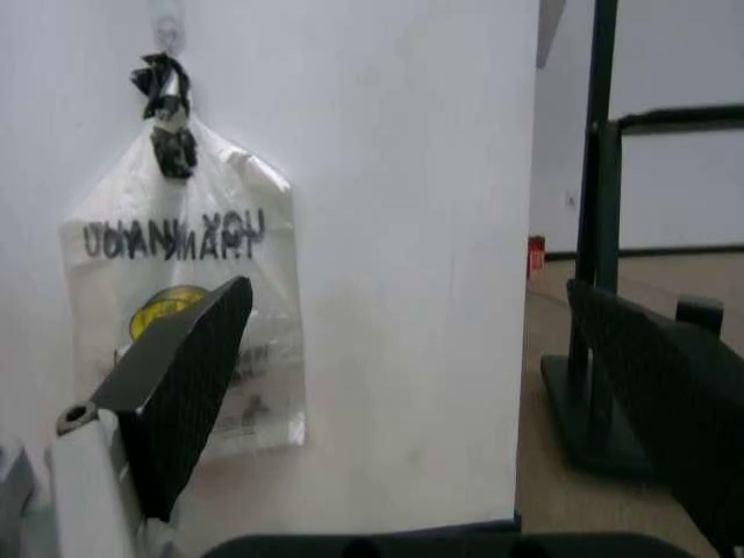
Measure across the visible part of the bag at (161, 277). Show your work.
Physical span ≈ 31.3 cm
Opposite edges: (69, 284), (296, 268)
Span in the image = √((296 − 69)² + (284 − 268)²) = 228 px
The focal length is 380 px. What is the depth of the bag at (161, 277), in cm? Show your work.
Depth = focal length × physical span / span in the image = 380 × 31.3 / 228 = 52.2 cm
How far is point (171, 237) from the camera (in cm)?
50.9
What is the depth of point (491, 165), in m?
0.569
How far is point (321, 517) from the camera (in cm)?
62.0
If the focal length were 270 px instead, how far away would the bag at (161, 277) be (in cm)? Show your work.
Depth = focal length × physical span / span in the image = 270 × 31.3 / 228 = 37.1 cm
